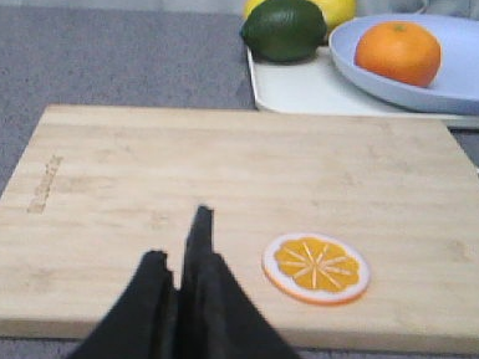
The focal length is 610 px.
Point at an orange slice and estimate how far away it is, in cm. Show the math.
Pixel: (314, 266)
Edge pixels: (263, 268), (368, 268)
Size in the image = 368 − 263 = 105 px
True size ≈ 5.9 cm
Distance = focal length × true size ÷ size in the image = 610 × 5.9 ÷ 105 = 34.3 cm
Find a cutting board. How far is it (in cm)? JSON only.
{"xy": [108, 184], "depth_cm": 41.4}
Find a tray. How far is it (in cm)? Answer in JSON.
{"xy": [305, 88], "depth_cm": 59.9}
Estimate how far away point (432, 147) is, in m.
0.471
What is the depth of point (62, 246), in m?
0.355
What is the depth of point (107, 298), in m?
0.320
